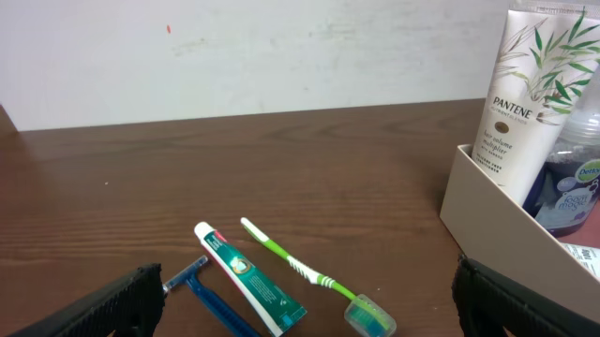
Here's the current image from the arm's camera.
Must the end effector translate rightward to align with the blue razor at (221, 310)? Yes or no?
No
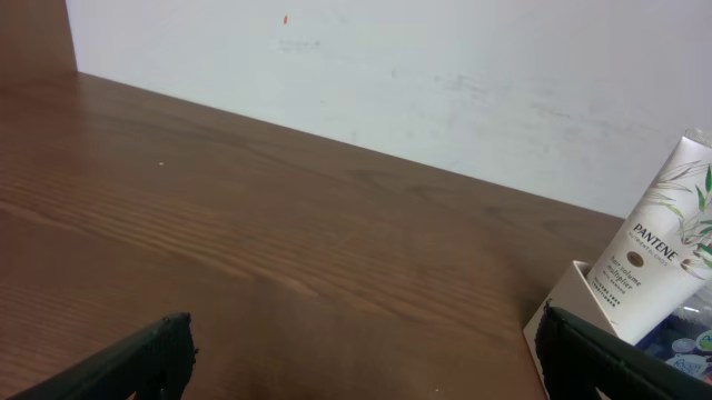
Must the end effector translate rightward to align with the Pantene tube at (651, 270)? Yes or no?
Yes
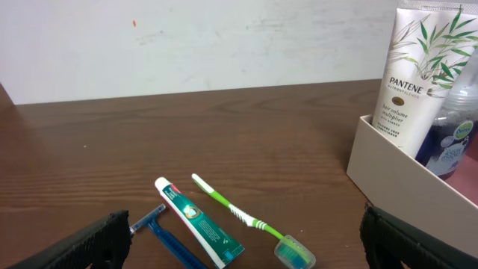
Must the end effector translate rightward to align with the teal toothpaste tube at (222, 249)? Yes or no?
No
